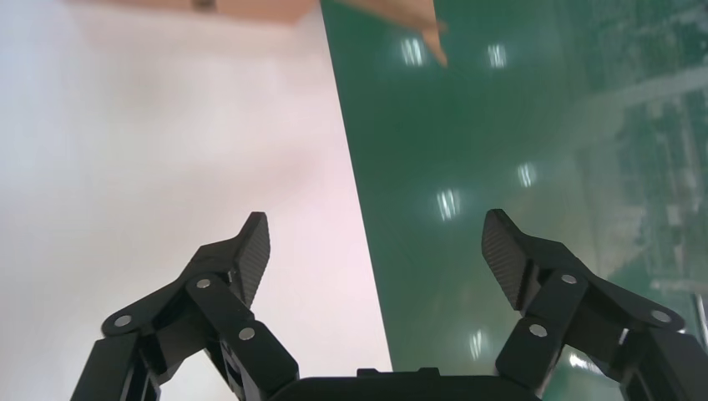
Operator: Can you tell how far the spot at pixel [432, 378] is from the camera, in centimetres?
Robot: 6.9 centimetres
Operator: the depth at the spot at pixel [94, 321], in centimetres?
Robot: 22.9 centimetres
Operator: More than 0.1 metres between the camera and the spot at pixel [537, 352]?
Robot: No
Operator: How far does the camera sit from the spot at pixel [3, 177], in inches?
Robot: 8.3 inches
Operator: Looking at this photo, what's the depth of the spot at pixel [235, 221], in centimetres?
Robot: 29.4 centimetres
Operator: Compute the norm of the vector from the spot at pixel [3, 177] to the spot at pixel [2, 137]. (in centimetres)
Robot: 2.4 centimetres
